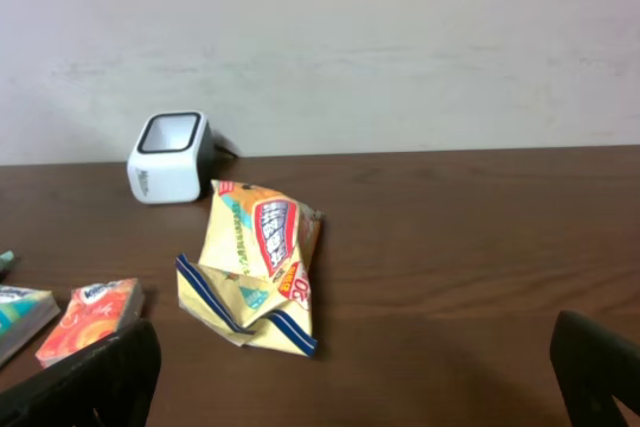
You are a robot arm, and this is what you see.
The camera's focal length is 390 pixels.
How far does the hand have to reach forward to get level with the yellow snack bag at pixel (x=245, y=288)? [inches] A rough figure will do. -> 7in along the approach axis.
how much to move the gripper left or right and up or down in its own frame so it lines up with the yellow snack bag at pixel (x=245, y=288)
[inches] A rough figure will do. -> The in-plane displacement from the gripper axis to the yellow snack bag at pixel (x=245, y=288) amounts to 3in left and 4in down.
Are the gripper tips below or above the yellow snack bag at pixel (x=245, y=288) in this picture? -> The gripper tips appear below the yellow snack bag at pixel (x=245, y=288) in the picture.
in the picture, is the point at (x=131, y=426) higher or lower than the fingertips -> The point at (x=131, y=426) is lower in the picture.
